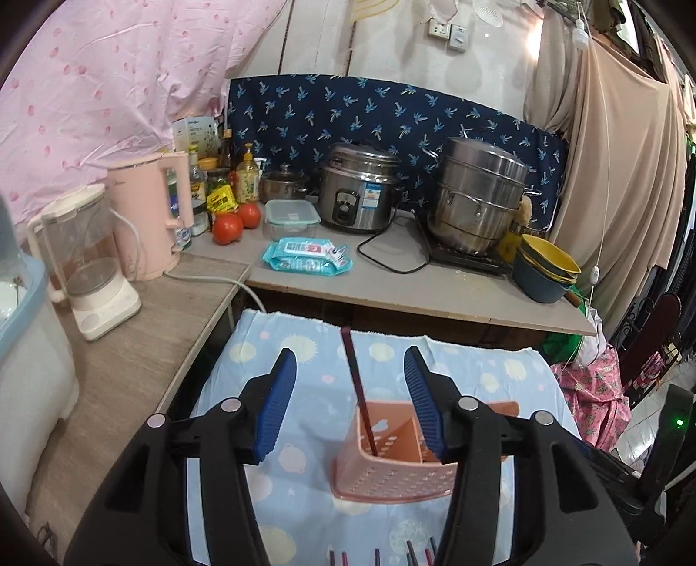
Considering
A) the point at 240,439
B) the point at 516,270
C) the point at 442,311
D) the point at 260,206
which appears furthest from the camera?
the point at 260,206

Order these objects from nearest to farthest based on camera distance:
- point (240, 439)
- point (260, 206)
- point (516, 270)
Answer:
point (240, 439), point (516, 270), point (260, 206)

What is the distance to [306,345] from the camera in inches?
17.44

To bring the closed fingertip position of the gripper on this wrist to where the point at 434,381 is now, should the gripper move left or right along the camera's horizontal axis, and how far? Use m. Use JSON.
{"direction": "right", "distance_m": 0.031}

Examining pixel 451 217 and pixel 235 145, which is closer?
pixel 451 217

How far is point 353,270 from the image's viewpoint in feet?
2.101

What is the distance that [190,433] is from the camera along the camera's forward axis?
0.062m

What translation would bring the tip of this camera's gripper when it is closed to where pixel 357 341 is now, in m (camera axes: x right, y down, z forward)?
(0.017, 0.071, 0.343)

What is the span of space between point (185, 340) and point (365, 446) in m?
0.297

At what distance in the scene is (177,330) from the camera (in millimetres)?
358

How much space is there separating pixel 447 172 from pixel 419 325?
425mm

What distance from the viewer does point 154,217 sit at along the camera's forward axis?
40.0 centimetres

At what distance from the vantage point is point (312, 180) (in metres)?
1.013

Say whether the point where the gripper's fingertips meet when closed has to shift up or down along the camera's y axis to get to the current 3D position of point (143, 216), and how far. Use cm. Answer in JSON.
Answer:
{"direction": "up", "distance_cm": 15.6}

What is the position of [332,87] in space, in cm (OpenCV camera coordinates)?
(-6.1, -71.2, 78.8)

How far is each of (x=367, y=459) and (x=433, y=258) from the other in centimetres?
65.9

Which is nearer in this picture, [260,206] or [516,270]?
[516,270]

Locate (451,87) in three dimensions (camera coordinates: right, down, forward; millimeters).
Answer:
(424, -805, 828)

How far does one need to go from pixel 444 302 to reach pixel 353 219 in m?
0.358

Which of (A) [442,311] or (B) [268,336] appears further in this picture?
(A) [442,311]

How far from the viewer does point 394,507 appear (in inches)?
9.31

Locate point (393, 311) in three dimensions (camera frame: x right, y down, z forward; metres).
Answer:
(0.101, 0.064, 0.593)

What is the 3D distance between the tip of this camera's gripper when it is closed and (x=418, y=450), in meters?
0.163

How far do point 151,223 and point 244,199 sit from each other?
472 millimetres

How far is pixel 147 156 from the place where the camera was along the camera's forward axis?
0.352m

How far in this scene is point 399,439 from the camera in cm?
24.5

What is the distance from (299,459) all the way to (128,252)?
0.472 metres
